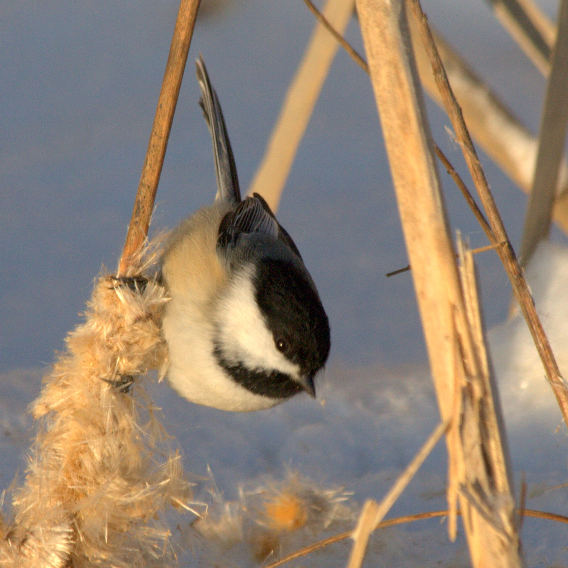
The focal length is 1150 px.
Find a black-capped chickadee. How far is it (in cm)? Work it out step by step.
Position in the image: (237, 296)
Opposite edges: (199, 58), (255, 408)
Apparent size = √((255 − 199)² + (408 − 58)²) = 354 px
Physical size ≈ 11.3 cm
Distance from the camera = focal length × physical size / apparent size = 1150 × 11.3 / 354 = 36.7 cm
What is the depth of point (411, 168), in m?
0.263
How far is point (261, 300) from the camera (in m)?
0.363
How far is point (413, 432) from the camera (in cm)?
47.1
